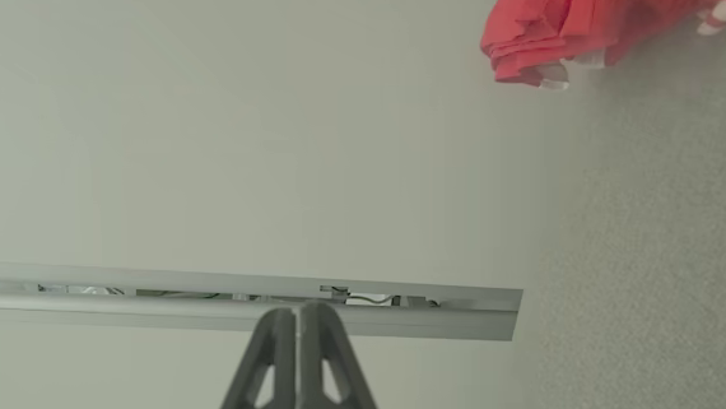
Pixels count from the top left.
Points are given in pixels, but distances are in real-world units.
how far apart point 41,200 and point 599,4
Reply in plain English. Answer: ~66.8 centimetres
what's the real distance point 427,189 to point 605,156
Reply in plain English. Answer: About 39.3 centimetres, straight-line.
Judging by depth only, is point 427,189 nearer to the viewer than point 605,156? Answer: nope
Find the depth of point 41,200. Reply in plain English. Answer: Depth: 71.4 centimetres.
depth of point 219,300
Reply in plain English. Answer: 78.8 centimetres, roughly.
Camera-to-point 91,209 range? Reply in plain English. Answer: Estimated at 72.2 centimetres.
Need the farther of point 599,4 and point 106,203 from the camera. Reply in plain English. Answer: Point 106,203 lies farther out.
